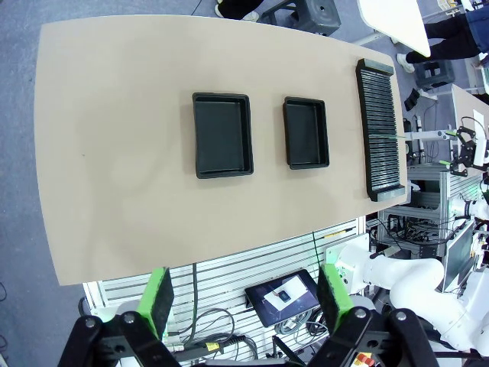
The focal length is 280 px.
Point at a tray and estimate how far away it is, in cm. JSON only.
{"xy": [221, 115], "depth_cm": 63.4}
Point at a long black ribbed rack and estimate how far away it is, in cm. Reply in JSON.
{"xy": [374, 74], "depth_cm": 83.9}
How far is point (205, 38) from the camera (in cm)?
60.0
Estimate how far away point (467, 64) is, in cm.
340.8
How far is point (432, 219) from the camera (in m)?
1.615
